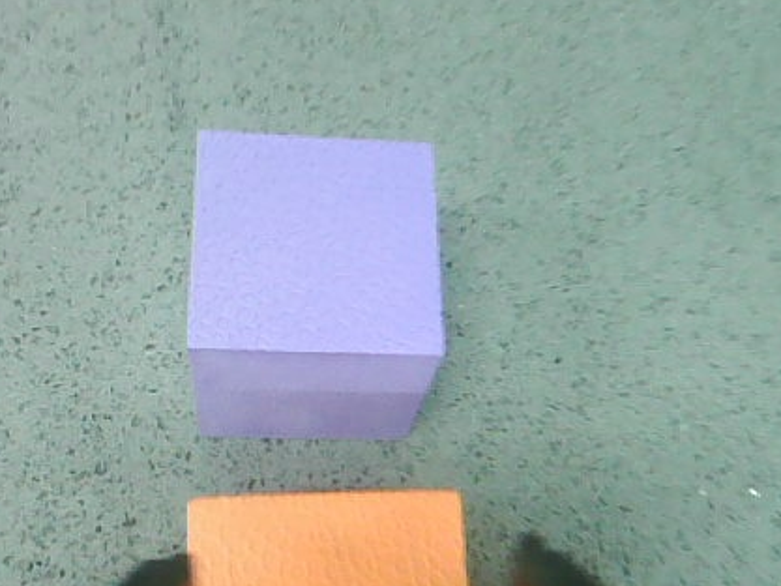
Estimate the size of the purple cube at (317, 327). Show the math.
Real span ≈ 7.8 cm
Edges: (317, 139), (317, 437)
Apparent span = 437 − 139 = 298 px
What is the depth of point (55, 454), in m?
0.25
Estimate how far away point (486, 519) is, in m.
0.26
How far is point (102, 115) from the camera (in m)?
0.29
